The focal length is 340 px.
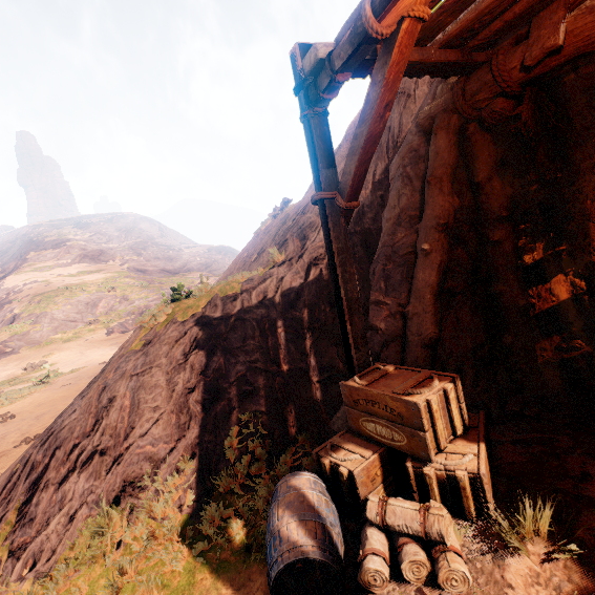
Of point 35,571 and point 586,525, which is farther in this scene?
point 35,571

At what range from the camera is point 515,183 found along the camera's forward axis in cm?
533

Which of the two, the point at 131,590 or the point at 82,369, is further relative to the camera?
the point at 82,369

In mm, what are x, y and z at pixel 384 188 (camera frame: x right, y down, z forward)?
(1748, -2213, 6782)

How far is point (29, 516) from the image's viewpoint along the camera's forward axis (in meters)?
4.49

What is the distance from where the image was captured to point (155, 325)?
6713 millimetres

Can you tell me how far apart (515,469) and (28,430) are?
40.4 ft

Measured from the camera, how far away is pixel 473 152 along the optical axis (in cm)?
473

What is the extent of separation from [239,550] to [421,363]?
293 centimetres

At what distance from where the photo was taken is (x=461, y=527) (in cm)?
304

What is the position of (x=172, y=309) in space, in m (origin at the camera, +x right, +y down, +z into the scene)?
(-2.64, 0.23, 6.99)

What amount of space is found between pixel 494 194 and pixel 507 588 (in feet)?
14.1

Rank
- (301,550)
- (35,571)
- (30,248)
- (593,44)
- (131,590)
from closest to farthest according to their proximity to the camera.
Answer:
(301,550), (593,44), (131,590), (35,571), (30,248)

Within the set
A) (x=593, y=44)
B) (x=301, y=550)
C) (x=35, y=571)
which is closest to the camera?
(x=301, y=550)

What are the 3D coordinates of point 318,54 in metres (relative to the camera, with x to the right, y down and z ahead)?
(0.19, -2.26, 3.06)

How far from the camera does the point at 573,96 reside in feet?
16.6

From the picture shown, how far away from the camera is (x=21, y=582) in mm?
3977

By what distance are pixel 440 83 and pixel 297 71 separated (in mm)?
2605

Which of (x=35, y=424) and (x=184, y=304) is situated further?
(x=35, y=424)

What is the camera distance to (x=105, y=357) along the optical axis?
2085cm

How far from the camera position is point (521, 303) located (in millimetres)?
4781

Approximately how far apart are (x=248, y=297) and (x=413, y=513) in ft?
14.7

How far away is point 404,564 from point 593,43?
4.92m
